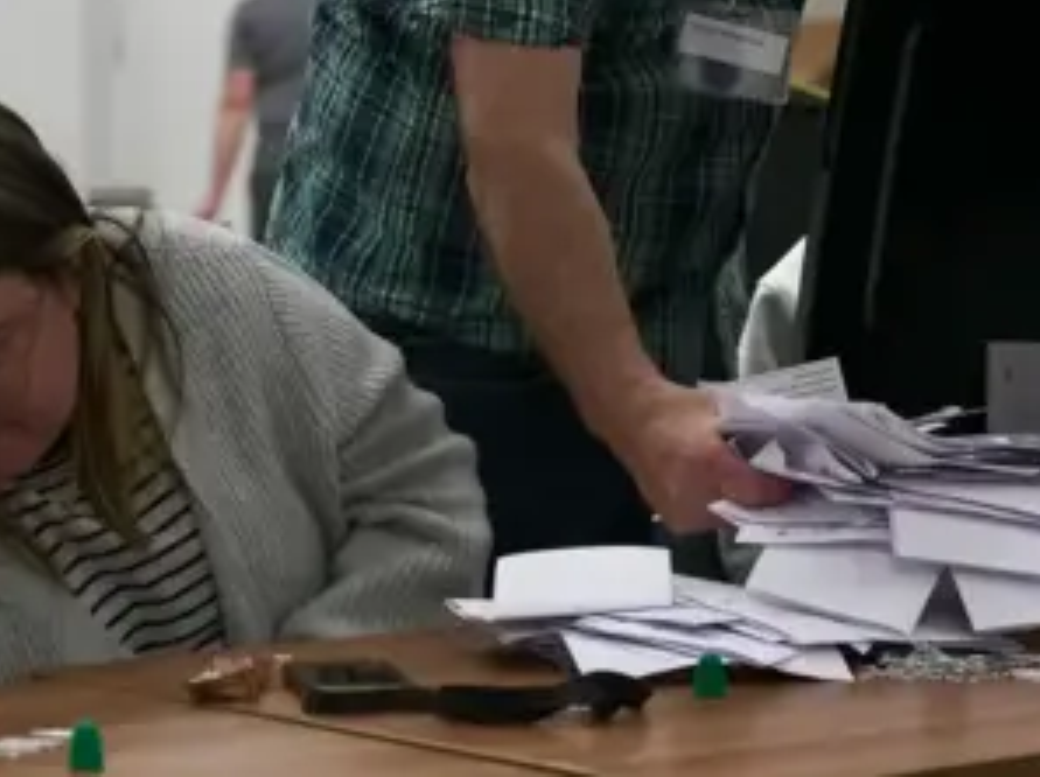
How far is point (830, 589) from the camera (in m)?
2.948
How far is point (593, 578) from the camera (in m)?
2.935
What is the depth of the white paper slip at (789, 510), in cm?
297.8
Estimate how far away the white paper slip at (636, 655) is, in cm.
281.4
